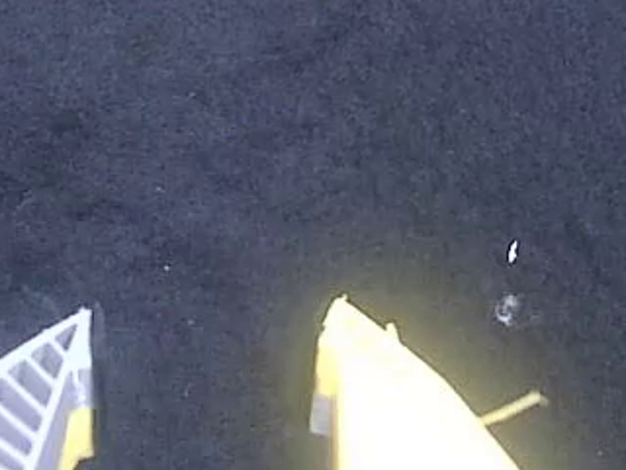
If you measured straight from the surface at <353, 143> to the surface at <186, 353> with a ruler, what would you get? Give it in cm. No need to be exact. 7
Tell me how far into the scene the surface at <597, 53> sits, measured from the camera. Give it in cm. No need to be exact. 28
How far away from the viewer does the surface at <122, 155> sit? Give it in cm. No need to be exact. 20
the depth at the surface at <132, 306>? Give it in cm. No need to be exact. 19
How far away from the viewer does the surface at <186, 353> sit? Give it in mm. 198
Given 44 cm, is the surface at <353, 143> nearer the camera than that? yep
